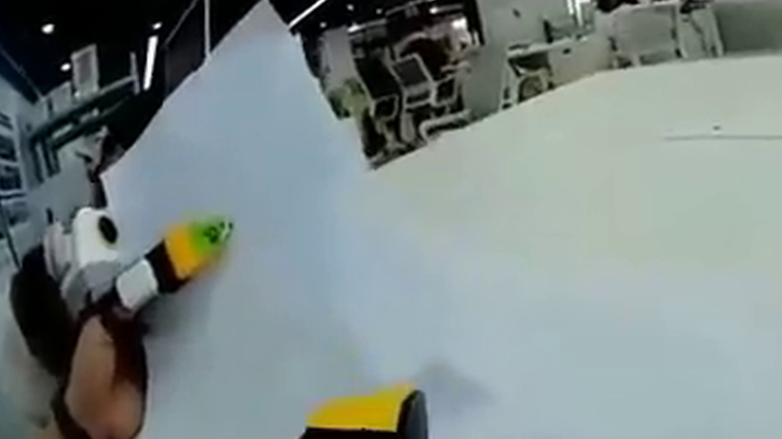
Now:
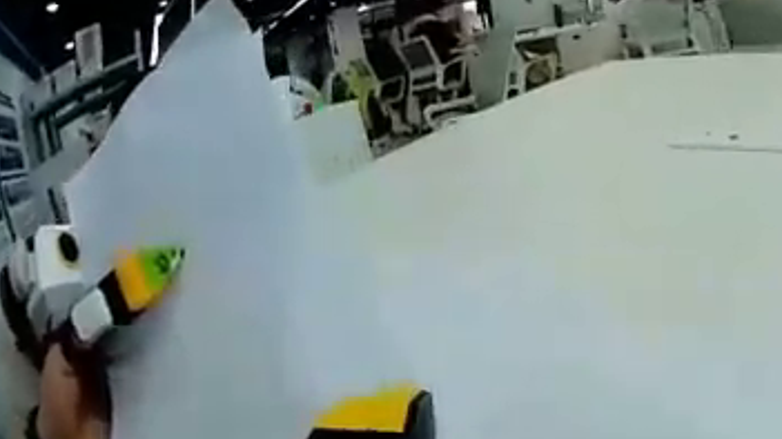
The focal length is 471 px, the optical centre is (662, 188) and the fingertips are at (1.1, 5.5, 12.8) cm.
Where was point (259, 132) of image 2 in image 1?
[300, 126]
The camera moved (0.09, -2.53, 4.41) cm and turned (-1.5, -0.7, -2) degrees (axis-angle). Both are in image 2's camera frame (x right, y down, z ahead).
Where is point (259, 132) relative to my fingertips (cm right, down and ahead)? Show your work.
Same point in image 1: (300, 126)
Lens distortion: too large to triangulate
Depth ≈ 19.5 cm
Right of the camera ≈ -23.2 cm
Down from the camera ≈ -3.2 cm
From the fingertips = (right, down, depth) − fingertips = (-23.2, -3.2, 19.5) − (1.1, 5.5, 12.8) = (-24.3, -8.7, 6.7) cm
If I closed now, would that point be between the fingertips? no
